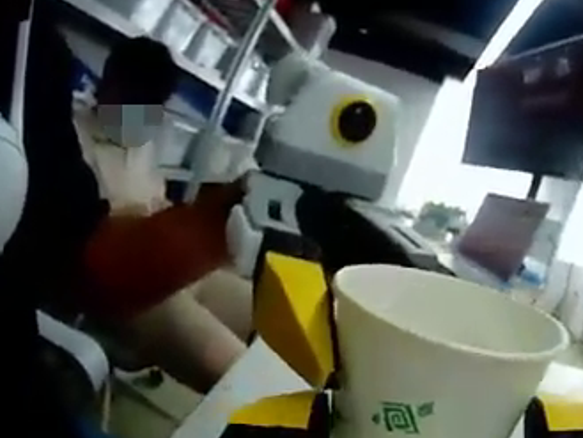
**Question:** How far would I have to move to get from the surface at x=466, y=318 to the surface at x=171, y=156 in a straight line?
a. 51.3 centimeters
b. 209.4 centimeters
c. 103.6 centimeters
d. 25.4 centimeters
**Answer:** b. 209.4 centimeters

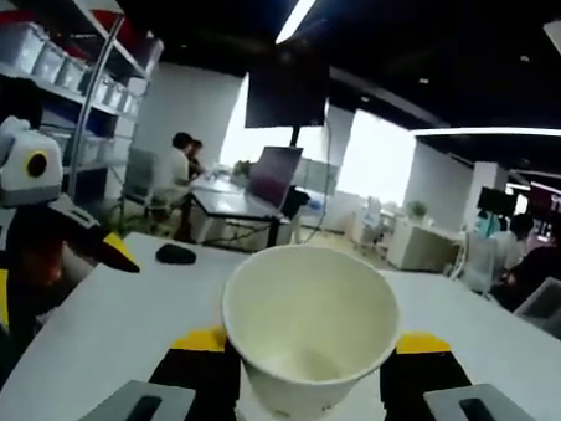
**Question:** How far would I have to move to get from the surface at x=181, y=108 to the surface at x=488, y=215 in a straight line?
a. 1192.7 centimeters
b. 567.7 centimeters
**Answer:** b. 567.7 centimeters

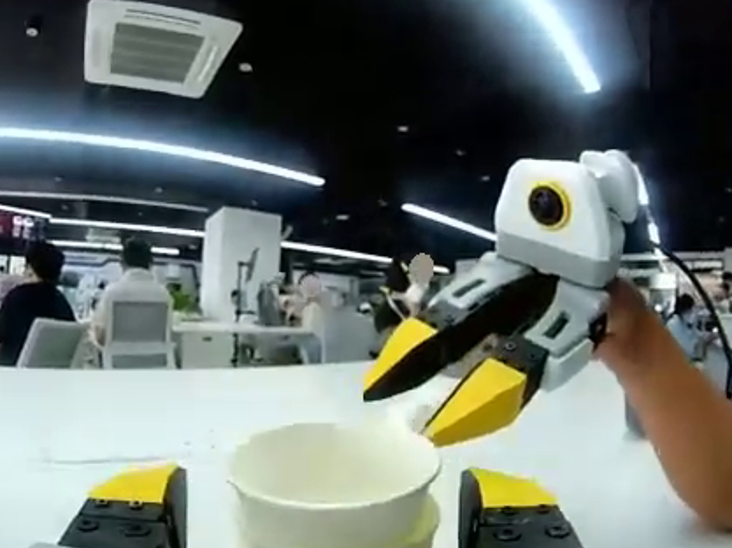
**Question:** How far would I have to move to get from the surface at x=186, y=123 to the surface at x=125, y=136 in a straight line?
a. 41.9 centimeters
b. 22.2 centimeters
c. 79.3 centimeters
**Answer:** c. 79.3 centimeters

